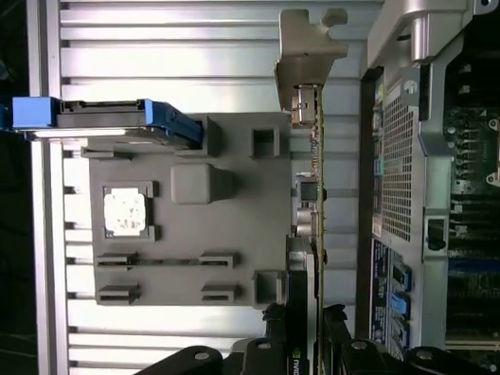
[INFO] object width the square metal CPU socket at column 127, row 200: 5.0 cm.
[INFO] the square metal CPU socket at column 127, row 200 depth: 39.2 cm.
